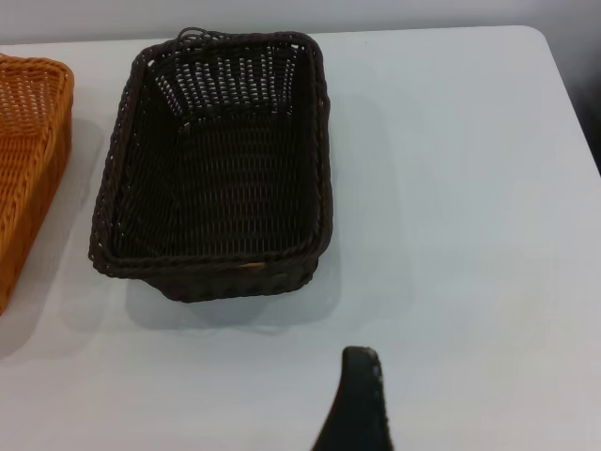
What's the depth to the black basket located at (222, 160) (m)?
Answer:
0.590 m.
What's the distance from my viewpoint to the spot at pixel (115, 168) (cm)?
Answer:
48.3 cm.
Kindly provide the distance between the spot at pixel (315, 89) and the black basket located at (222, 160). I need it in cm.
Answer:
Best guess: 12.8 cm.
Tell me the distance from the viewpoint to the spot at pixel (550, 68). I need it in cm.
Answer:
It's roughly 65.7 cm from the lens.
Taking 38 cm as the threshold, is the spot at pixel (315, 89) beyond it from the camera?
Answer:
Yes.
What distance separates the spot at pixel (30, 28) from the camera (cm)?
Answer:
It's roughly 71.7 cm from the lens.
